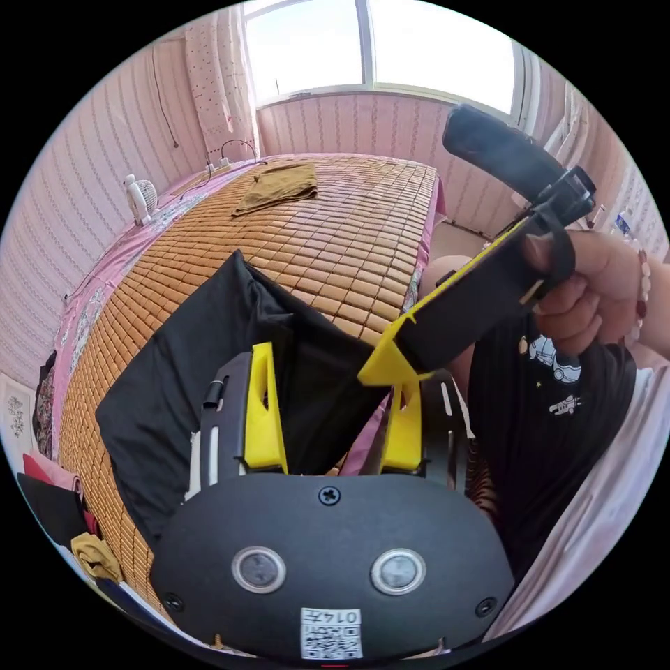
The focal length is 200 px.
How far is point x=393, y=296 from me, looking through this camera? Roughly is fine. 245 millimeters
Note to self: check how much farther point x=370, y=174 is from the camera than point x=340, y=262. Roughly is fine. 185 millimeters
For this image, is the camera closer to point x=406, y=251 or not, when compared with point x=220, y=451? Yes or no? no
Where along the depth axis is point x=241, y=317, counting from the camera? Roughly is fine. 251 millimeters
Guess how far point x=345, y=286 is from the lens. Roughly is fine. 256 millimeters
